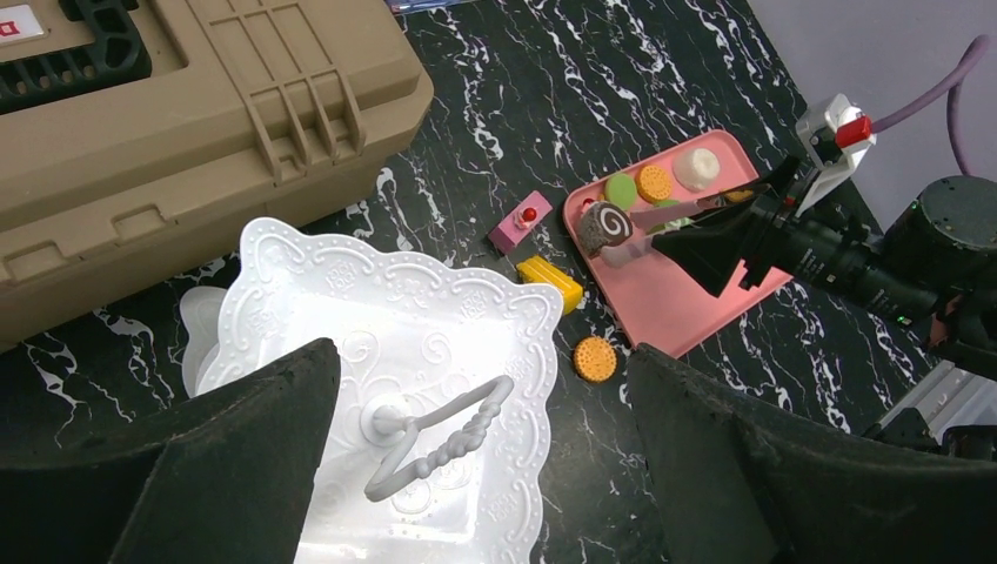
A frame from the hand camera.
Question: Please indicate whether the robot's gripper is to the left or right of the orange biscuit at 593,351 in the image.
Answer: Left

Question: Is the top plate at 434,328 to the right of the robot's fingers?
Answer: No

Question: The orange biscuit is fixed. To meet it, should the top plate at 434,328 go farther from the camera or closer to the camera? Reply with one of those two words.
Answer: Farther

